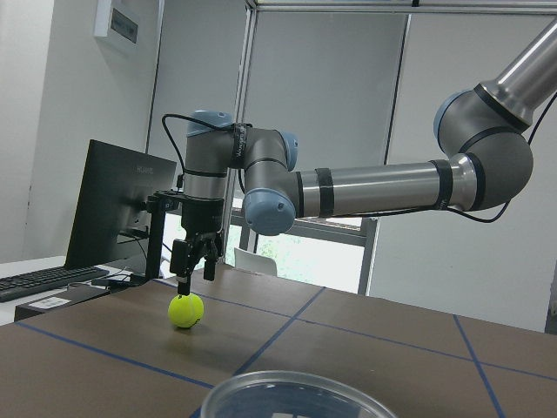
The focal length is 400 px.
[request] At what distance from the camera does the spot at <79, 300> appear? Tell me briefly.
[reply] Close to 96.1 cm.
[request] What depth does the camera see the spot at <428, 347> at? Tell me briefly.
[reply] The depth is 88.9 cm.
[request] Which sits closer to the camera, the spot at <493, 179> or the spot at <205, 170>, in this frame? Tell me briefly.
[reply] The spot at <493, 179> is in front.
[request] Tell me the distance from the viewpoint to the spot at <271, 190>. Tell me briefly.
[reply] Roughly 60.5 cm.
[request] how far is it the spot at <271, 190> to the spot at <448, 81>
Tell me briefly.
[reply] Roughly 209.6 cm in a straight line.
